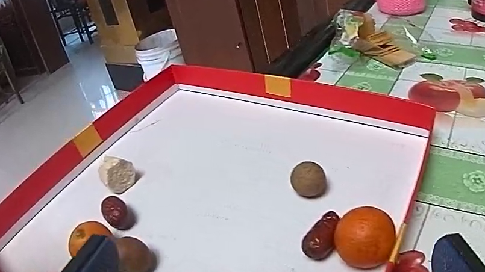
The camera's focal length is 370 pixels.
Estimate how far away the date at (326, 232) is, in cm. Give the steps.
Physical size ≈ 2.7 cm
Opposite edges: (307, 256), (339, 219)
Size in pixels = √((339 - 307)² + (256 - 219)²) = 49 px
Depth = focal length · physical size / size in pixels = 370 · 2.7 / 49 = 20.4 cm
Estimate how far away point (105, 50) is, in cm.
223.0
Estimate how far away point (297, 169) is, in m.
0.233
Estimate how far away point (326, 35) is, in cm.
46.4
